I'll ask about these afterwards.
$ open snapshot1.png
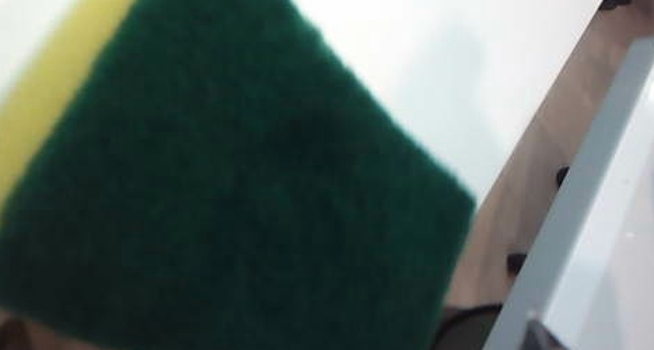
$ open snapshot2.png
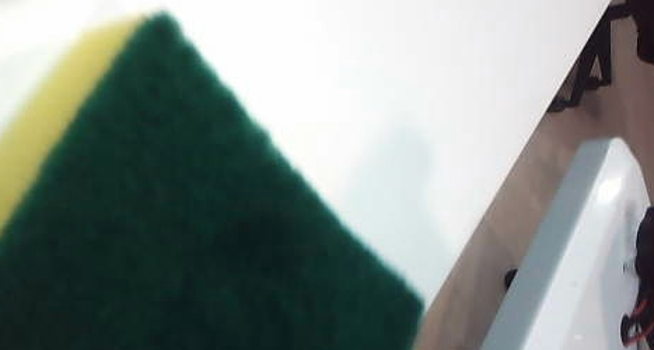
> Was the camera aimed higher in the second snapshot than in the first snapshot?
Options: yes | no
yes
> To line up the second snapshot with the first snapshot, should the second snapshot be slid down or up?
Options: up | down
up
